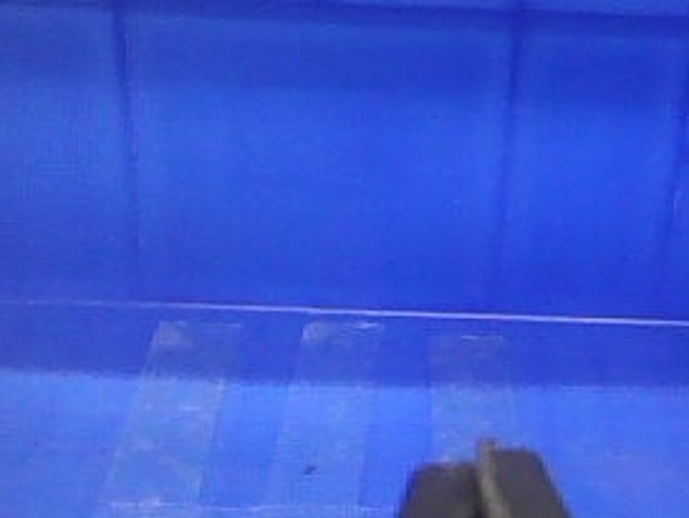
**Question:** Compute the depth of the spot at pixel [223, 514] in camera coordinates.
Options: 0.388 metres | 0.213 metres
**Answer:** 0.388 metres

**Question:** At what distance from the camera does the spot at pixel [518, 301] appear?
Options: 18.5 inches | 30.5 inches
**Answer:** 18.5 inches

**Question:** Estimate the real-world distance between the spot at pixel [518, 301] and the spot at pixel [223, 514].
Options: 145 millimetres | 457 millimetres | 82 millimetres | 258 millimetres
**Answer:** 145 millimetres

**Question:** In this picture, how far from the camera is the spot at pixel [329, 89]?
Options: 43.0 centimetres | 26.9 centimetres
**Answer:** 43.0 centimetres

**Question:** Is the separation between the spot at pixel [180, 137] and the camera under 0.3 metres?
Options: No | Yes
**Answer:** No

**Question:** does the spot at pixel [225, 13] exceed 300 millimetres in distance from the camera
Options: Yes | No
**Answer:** Yes

